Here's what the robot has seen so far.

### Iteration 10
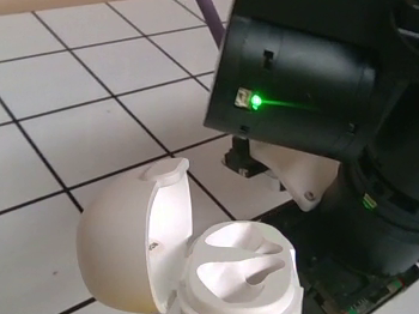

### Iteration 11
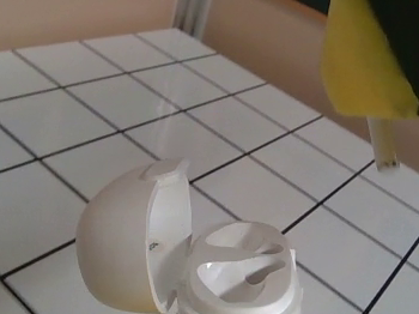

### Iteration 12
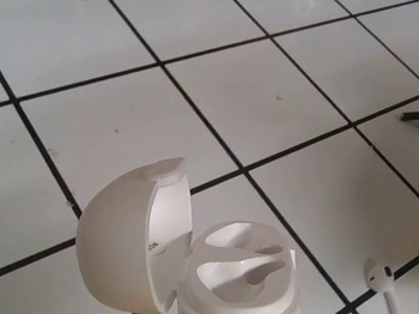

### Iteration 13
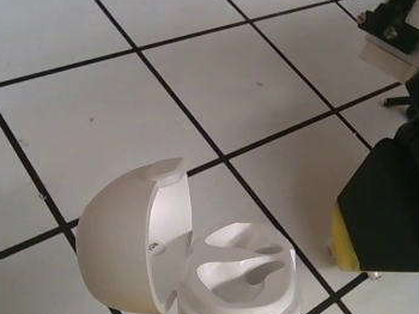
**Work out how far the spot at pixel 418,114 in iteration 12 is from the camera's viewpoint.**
Maybe 348mm.

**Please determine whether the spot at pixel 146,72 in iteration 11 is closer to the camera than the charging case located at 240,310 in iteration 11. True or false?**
false


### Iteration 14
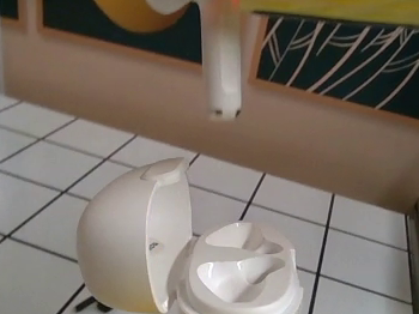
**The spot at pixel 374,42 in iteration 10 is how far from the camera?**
Somewhere near 156mm.

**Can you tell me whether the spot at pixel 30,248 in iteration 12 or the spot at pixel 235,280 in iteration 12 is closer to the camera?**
Going with the spot at pixel 235,280 in iteration 12.

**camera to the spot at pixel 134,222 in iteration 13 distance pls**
82mm.

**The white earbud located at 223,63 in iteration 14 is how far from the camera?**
Approximately 77mm.

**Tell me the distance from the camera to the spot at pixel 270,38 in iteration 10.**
Estimated at 156mm.

